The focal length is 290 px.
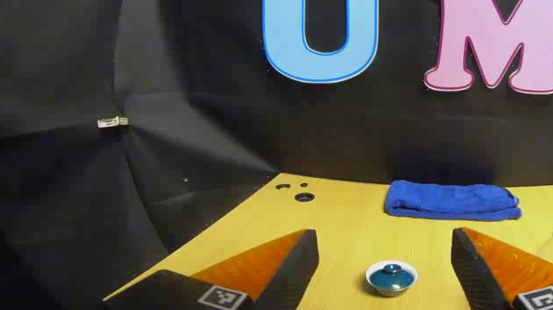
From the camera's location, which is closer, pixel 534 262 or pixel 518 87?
pixel 534 262

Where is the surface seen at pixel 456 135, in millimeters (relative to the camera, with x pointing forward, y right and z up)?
(617, 447, 46)

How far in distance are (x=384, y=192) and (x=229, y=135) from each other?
20.83 inches

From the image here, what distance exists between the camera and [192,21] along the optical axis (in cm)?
75.4

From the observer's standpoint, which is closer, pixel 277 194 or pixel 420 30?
pixel 420 30

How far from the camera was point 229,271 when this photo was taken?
0.392 feet

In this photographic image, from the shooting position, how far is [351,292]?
0.44 m

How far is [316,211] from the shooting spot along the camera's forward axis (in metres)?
0.75

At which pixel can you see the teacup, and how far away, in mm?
[391, 277], 386 mm

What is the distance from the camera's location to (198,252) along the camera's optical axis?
1.888 feet

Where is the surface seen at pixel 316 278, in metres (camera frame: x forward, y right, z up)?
(0.490, 0.050, -0.263)

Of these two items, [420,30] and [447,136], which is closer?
[420,30]

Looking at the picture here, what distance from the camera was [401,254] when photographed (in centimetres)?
51.8

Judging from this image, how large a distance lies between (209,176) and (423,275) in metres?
0.74

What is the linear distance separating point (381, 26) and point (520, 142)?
0.51 meters

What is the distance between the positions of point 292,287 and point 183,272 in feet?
1.56

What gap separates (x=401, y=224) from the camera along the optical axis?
0.63 m

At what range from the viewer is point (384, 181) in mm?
820
